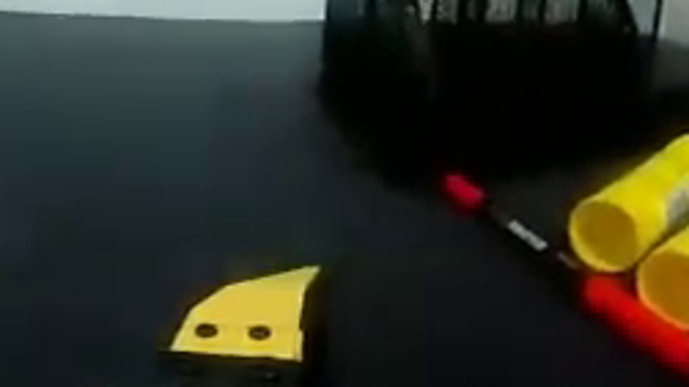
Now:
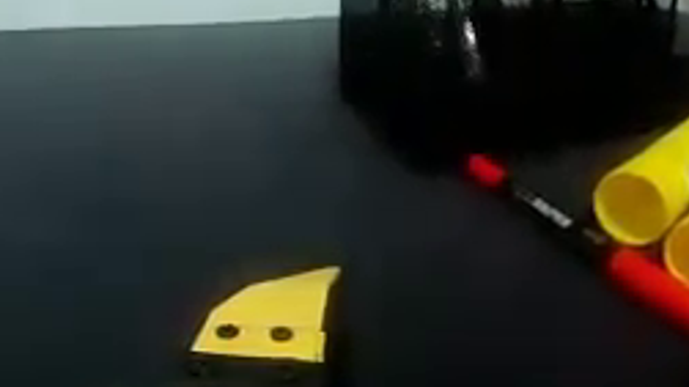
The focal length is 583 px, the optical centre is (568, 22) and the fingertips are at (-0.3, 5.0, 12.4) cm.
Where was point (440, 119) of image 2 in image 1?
[419, 134]
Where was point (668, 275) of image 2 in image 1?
[640, 304]
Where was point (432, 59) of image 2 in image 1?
[413, 73]
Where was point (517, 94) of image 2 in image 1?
[496, 114]
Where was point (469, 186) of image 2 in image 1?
[446, 204]
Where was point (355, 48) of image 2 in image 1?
[338, 53]
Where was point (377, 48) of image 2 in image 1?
[359, 56]
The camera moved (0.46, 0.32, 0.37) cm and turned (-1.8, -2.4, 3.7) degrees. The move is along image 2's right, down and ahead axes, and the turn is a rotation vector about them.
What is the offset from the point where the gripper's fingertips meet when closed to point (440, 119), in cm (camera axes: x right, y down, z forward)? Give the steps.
Same point in image 1: (419, 134)
Lens distortion: too large to triangulate
Depth by eye ≈ 25.1 cm
Right of the camera ≈ -5.7 cm
Down from the camera ≈ 4.3 cm
From the fingertips = (right, down, depth) - fingertips = (-5.7, 4.3, 25.1) - (-0.3, 5.0, 12.4) = (-5.4, -0.7, 12.7) cm
Would the fingertips close on that exact spot? no
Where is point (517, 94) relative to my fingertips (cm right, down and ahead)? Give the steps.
Same point in image 1: (496, 114)
Lens distortion: small
Without the rotation = (496, 114) rotated by (1.8, 2.4, -3.7) degrees = (526, 99)
Shift in x = 526 - 517 = 9 px, too small to triangulate
Depth by eye ≈ 27.2 cm
Right of the camera = (x - centre x) * depth / focal length = (517 - 568) * 27.2 / 583 = -2.4 cm
Down from the camera = (y - centre y) * depth / focal length = (94 - 22) * 27.2 / 583 = 3.4 cm
From the fingertips = (right, down, depth) - fingertips = (-2.4, 3.4, 27.2) - (-0.3, 5.0, 12.4) = (-2.1, -1.6, 14.8) cm
Would the fingertips close on that exact spot? no
